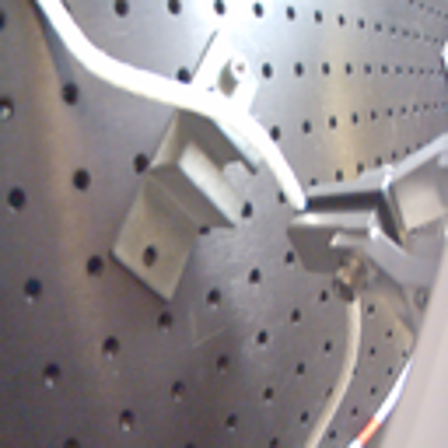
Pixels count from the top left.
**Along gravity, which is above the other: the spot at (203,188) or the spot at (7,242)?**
It's the spot at (203,188).

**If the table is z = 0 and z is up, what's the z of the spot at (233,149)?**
It's 2.4 centimeters up.

